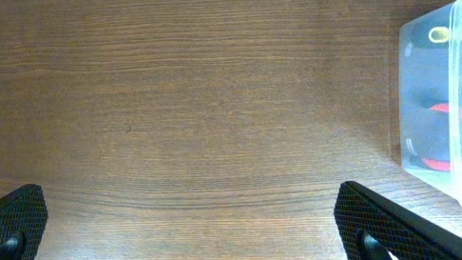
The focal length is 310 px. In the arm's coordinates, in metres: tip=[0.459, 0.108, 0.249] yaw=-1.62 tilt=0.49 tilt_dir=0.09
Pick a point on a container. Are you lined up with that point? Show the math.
Container: at (449, 146)
Where the gripper would land: (209, 126)
Gap right in the image ≈ 0.203 m
Gap up in the image ≈ -0.008 m
Image right, in the arm's axes = (cos(yaw), sin(yaw)) = (cos(-1.62), sin(-1.62)) = (-0.049, -0.999)
Image up, in the arm's axes = (-sin(yaw), cos(yaw)) = (0.999, -0.049)
Move = gap right × image right + gap up × image up = 0.203 × (-0.049, -0.999) + (-0.008) × (0.999, -0.049) = (-0.018, -0.202) m
New position = tip + move = (0.459, 0.108) + (-0.018, -0.202) = (0.441, -0.094) m
Distance to move = √((-0.018)² + (-0.202)²) = 0.203 m
Lined up (within 0.02 m)? 0.203 ≥ 0.02, so no
